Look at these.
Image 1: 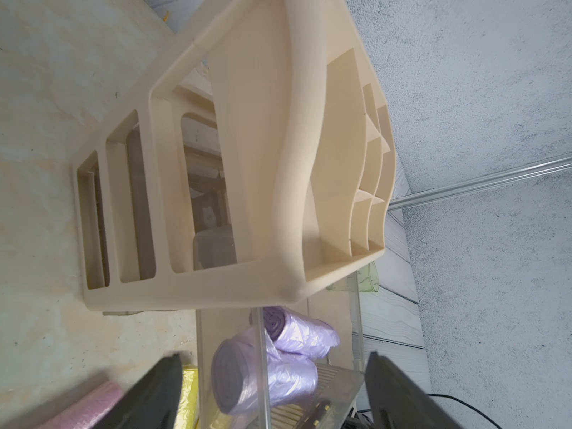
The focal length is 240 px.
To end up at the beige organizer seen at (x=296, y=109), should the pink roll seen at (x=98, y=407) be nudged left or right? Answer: right
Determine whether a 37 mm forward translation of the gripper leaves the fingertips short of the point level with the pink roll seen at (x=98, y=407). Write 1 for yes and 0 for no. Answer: 1
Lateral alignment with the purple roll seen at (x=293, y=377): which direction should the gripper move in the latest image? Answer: right
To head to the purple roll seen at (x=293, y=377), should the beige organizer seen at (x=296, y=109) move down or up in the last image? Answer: down
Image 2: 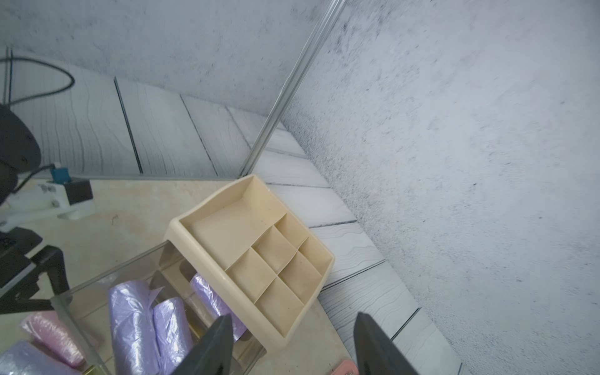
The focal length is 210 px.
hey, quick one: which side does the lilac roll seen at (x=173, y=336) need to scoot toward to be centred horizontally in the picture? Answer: right
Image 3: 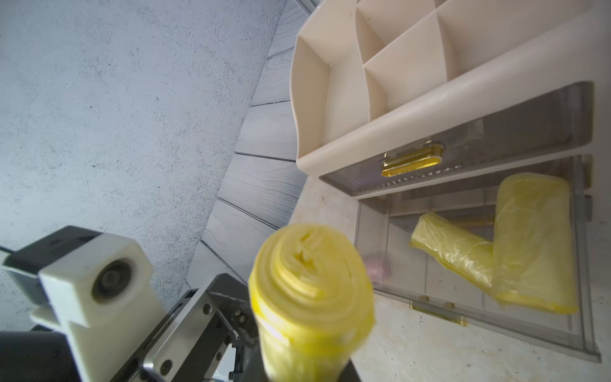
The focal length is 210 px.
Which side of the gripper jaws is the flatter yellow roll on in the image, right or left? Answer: right
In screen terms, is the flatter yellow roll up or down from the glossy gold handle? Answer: down
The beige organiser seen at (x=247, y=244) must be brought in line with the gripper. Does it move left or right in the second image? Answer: right
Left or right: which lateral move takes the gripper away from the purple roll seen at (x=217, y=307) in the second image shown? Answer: right
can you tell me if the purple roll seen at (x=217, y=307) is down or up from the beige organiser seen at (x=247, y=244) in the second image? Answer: down
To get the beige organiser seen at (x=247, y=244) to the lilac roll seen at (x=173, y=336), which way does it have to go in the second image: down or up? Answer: down
